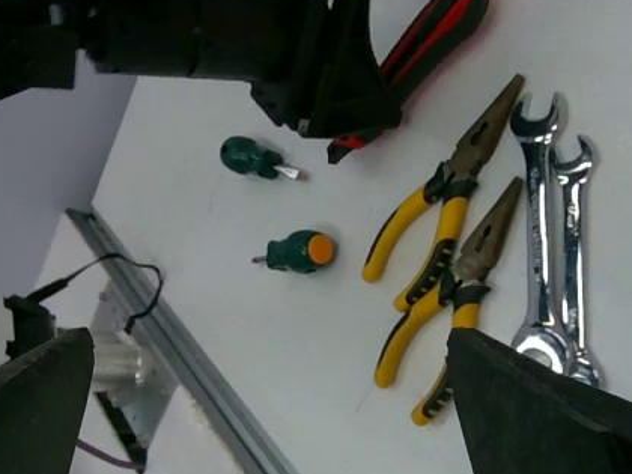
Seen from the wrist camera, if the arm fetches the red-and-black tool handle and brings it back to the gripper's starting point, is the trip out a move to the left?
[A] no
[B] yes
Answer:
A
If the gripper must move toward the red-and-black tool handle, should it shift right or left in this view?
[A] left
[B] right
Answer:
B
